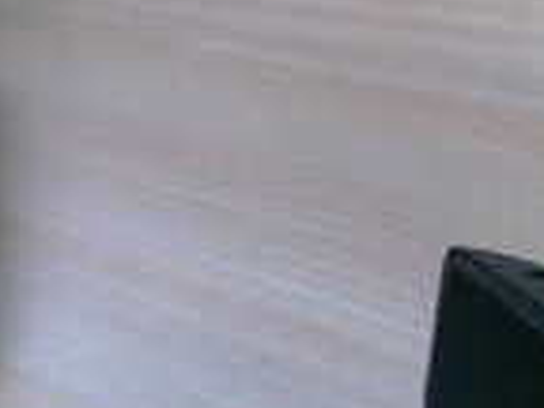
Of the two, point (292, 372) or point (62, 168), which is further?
point (62, 168)

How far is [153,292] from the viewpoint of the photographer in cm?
15.2

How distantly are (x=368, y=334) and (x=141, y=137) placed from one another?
0.196 feet

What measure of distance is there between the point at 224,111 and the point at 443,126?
0.041m

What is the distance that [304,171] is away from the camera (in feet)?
0.540

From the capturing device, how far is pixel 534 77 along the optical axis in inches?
6.87

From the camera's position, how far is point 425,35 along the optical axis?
0.592 feet

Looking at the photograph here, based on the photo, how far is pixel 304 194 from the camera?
0.162m

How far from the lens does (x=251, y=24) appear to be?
0.184 metres

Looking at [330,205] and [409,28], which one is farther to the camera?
[409,28]

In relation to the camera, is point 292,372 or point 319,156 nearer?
point 292,372

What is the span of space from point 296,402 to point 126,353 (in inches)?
1.20

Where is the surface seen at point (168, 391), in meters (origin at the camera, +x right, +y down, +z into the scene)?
(-0.018, 0.033, 0.142)

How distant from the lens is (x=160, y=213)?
6.30 inches

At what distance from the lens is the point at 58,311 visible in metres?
0.149

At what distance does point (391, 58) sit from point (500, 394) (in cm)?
9.9

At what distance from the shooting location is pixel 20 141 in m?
0.169

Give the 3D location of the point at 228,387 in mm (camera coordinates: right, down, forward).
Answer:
(-8, 32, 143)

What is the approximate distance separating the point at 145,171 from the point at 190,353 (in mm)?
40

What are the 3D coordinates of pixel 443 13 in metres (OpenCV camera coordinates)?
(0.033, -0.039, 0.183)

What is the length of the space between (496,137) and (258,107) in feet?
0.145
